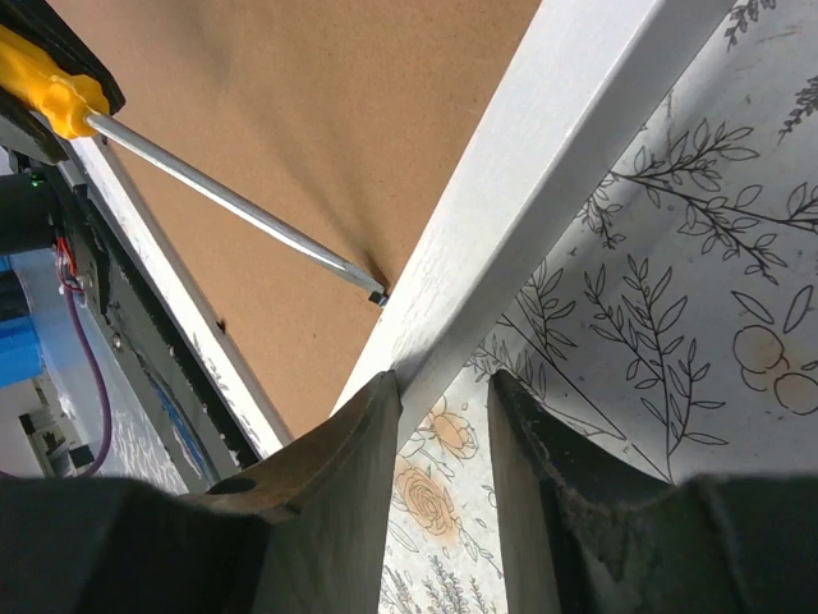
Along the gripper's forward direction, how far do the fingertips have left to the screwdriver, in centimeters?
Answer: 5.2
Checking alignment with the screwdriver: does the arm go left or right?
Answer: left
